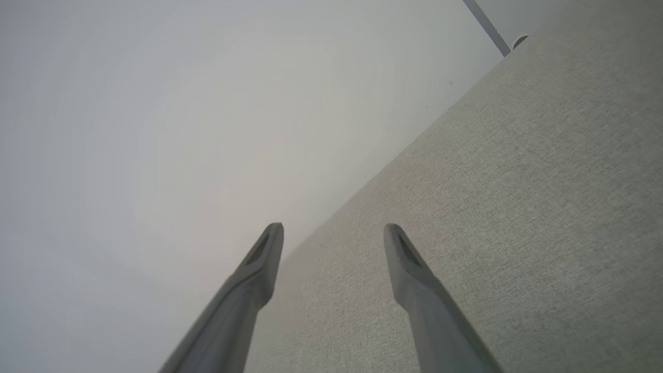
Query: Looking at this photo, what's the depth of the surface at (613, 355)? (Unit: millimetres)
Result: about 112 millimetres
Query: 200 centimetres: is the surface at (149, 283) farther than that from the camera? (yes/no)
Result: no
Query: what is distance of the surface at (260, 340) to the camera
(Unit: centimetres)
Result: about 39.9 centimetres
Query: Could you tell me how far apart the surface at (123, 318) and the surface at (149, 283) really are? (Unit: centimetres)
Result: about 26.8 centimetres
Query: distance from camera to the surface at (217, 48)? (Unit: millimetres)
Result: about 510 millimetres
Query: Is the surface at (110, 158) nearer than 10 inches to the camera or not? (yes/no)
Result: no
